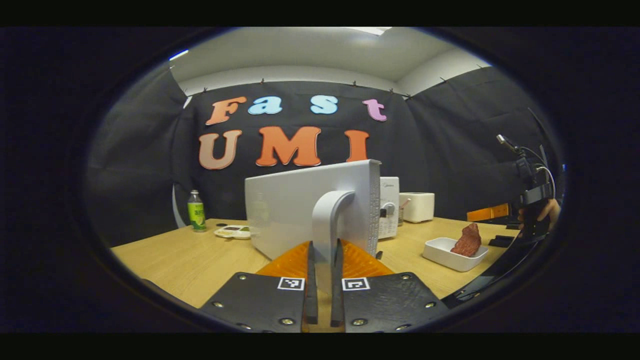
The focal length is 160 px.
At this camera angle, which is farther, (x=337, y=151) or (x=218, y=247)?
(x=337, y=151)

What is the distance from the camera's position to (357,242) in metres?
0.134

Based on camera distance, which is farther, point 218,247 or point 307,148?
point 307,148

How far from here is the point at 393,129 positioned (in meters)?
0.860

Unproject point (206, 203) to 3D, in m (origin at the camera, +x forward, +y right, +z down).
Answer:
(0.807, -0.711, 0.142)

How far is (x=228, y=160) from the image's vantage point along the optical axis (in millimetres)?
829

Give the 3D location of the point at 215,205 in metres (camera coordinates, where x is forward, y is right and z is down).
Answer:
(0.813, -0.635, 0.156)

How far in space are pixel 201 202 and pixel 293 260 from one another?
588mm

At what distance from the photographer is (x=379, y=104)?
2.917ft

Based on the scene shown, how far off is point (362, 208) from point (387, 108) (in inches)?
40.95

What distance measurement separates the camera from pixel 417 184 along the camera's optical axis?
2.621 feet

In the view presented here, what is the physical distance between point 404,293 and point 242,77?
5.485 ft

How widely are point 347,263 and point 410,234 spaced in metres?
0.461

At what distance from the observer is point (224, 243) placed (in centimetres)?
41.5

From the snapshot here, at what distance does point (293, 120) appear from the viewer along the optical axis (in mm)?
913

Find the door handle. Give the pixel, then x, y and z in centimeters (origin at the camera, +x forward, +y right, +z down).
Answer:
(327, 220), at (11.3, 0.5, 3.1)

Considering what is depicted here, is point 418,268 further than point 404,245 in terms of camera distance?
No

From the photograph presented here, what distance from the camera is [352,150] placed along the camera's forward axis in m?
0.868
